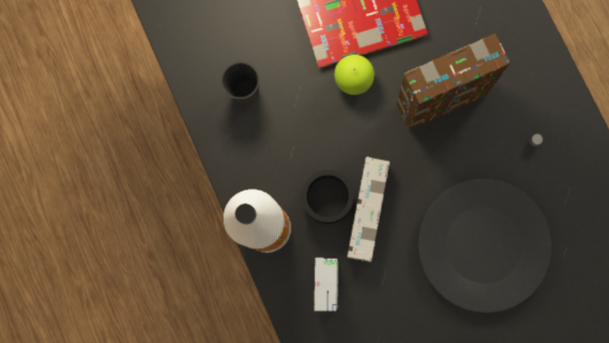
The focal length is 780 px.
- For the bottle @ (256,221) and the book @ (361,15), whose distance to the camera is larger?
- The book
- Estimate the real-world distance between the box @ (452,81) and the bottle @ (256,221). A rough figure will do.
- 0.4 metres
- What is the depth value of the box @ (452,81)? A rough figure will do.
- 1.2 metres
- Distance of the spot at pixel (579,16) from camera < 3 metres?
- Yes
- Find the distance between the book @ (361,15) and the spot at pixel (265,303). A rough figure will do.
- 0.6 metres
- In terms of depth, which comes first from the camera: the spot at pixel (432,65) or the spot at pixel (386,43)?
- The spot at pixel (432,65)
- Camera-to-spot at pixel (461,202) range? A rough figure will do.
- 1.4 metres
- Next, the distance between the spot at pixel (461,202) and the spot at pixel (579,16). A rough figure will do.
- 1.0 metres
